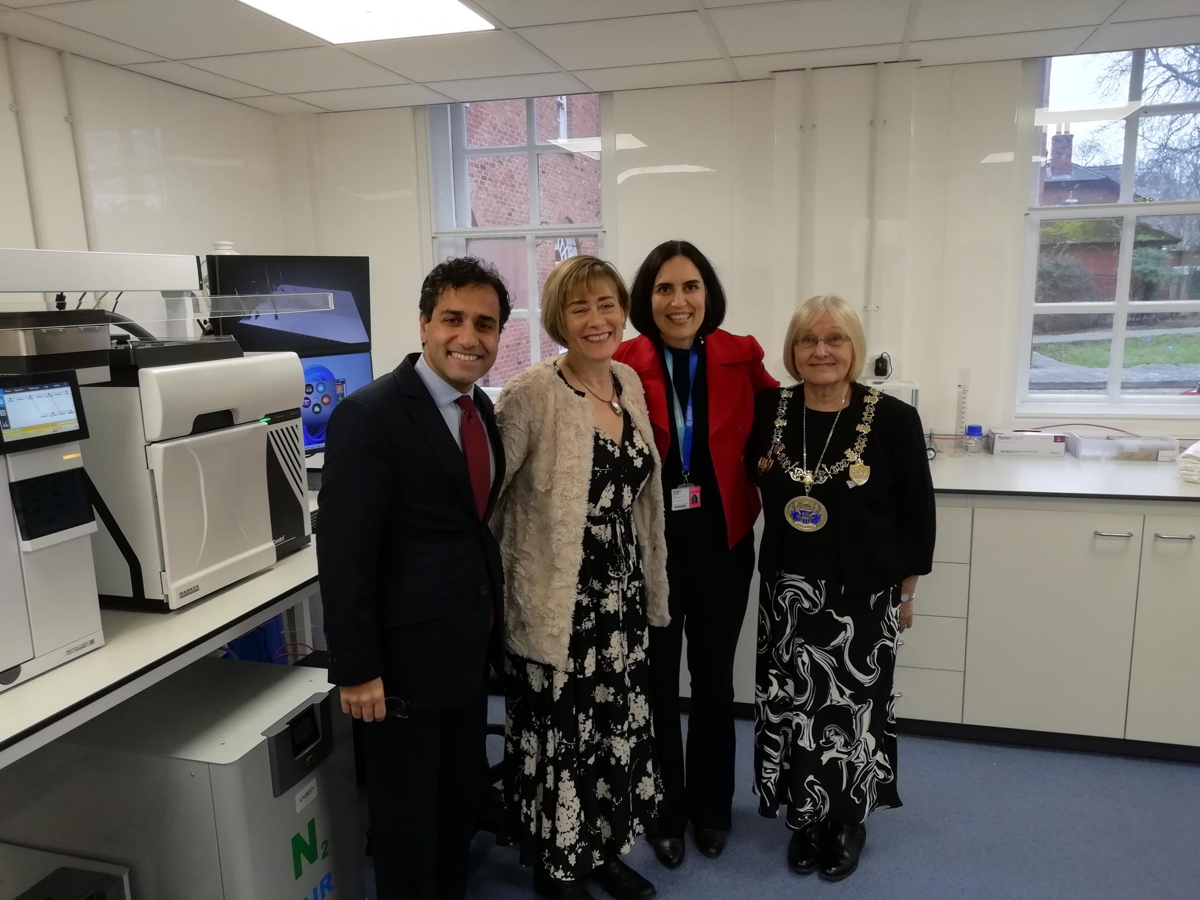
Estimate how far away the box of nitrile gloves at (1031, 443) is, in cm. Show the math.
Opposite edges: (988, 442), (1065, 444)
Physical size ≈ 32.2 cm
Size in the image = √((1065 − 988)² + (444 − 442)²) = 77 px
Focal length ≈ 810 px
Distance = focal length × physical size / size in the image = 810 × 32.2 / 77 = 338.7 cm
